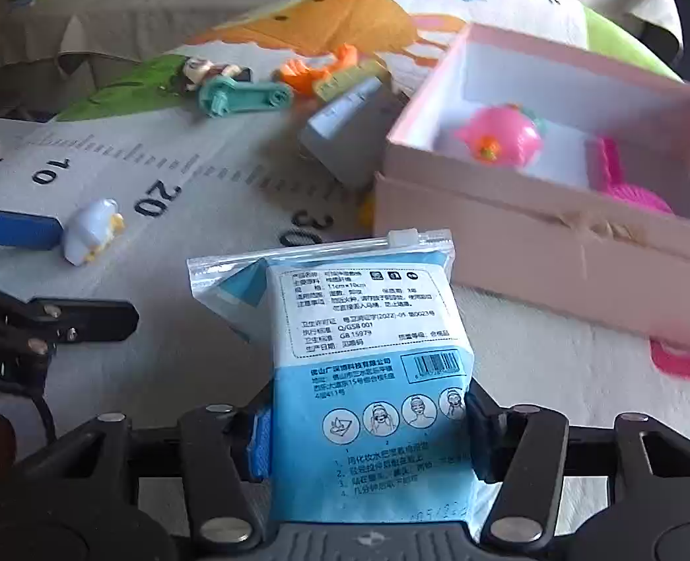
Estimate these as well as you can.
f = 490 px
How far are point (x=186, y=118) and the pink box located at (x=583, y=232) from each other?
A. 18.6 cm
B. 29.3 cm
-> B
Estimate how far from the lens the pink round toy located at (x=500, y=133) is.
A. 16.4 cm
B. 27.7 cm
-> B
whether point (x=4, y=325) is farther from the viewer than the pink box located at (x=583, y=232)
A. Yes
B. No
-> B
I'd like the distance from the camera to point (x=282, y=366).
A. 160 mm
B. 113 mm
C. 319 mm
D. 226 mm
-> B
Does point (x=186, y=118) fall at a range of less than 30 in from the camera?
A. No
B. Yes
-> B
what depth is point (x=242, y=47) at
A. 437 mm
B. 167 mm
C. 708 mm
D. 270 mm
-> A
